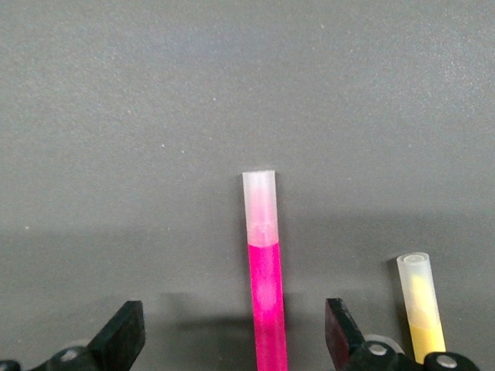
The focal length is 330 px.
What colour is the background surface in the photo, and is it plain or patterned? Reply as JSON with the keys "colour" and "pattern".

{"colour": "grey", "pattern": "plain"}

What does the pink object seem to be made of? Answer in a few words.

Translucent plastic

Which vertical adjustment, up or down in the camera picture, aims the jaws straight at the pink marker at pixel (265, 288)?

up

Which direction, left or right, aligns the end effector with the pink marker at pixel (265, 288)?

right

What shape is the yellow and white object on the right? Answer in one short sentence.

It is a slim cylinder, like a tube.

